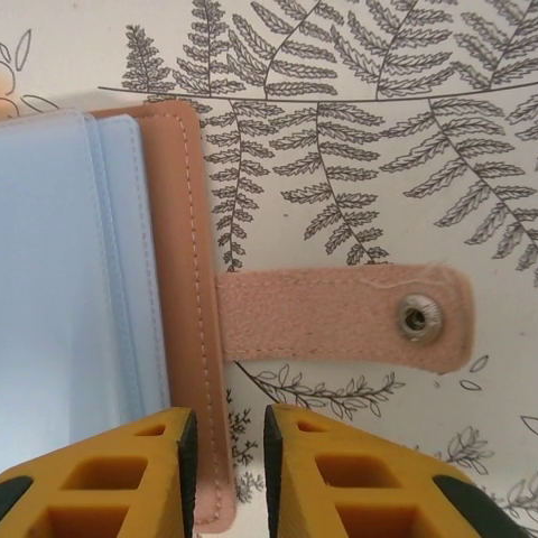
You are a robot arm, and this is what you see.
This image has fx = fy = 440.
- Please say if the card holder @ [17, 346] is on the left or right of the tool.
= left
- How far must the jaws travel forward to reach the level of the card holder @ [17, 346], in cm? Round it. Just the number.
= 2
